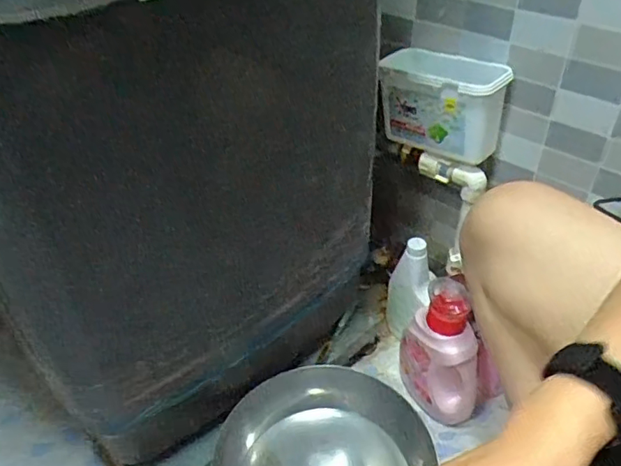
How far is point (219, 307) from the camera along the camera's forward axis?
65.3 cm

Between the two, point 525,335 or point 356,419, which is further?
point 356,419

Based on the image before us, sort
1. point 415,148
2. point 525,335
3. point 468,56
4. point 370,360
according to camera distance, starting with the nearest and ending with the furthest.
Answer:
point 525,335 < point 468,56 < point 415,148 < point 370,360

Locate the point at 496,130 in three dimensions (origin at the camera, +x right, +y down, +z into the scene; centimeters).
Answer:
(25.4, -14.1, 73.9)

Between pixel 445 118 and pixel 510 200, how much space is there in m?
0.23

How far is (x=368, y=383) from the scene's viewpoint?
29.75 inches

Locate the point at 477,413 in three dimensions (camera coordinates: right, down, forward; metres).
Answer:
(0.258, 0.278, 0.832)

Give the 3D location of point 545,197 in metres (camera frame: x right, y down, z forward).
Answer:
(0.229, -0.034, 0.526)

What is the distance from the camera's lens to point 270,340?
0.72 metres

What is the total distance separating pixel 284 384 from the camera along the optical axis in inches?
29.39

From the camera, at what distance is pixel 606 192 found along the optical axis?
2.292ft

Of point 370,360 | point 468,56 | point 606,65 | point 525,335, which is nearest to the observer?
point 525,335

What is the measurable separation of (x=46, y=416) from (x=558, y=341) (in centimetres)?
79.2

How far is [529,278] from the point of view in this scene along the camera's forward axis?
515 millimetres

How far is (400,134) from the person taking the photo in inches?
31.87

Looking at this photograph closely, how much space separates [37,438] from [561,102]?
91.6 cm

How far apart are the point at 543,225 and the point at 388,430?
1.223ft

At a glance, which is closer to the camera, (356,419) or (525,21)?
(525,21)

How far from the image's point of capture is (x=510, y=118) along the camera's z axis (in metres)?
0.75

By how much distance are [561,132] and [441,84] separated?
17.1cm

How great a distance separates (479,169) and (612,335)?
47.7cm

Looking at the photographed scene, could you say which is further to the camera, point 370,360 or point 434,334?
point 370,360

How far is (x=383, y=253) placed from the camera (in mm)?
1003
